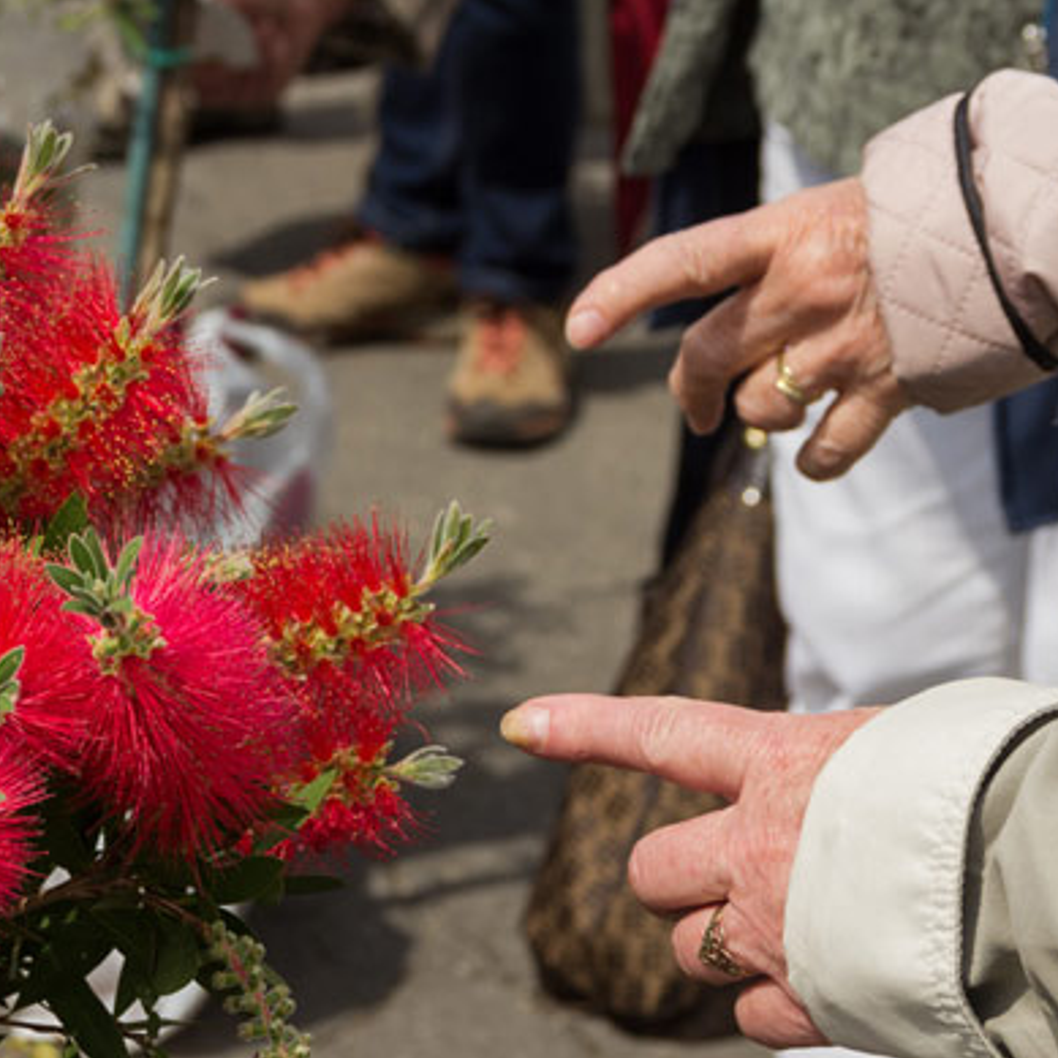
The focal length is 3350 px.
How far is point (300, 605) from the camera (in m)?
1.06
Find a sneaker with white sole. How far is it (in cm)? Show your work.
Position in the image: (509, 376)
Opposite edges: (504, 447), (518, 305)
Span in the image = √((518 - 504)² + (447 - 305)²) = 143 px
True span ≈ 13.1 cm
Distance = focal length × true span / span in the image = 3350 × 13.1 / 143 = 306.9 cm
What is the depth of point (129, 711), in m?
0.98
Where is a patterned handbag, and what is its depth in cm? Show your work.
Position in the image: (624, 806)
Opposite edges: (586, 1007), (760, 431)
Span in the image = √((760 - 586)² + (1007 - 431)²) = 602 px
True span ≈ 35.3 cm
Distance = focal length × true span / span in the image = 3350 × 35.3 / 602 = 196.4 cm
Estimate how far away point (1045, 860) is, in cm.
104.6
